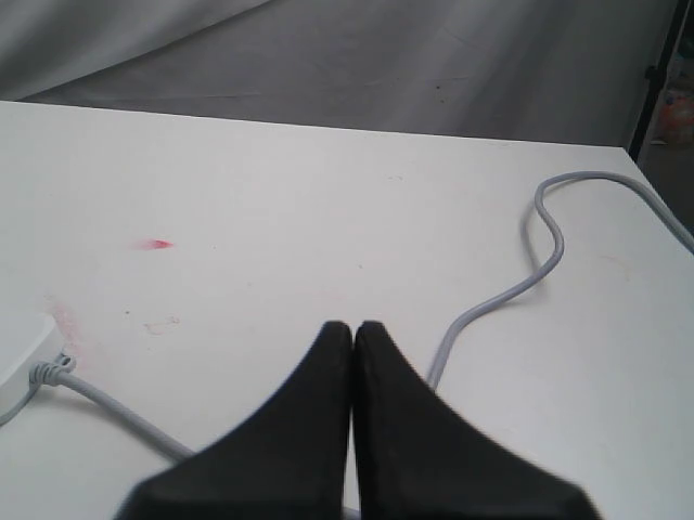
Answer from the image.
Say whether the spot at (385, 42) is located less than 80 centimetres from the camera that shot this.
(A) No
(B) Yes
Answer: A
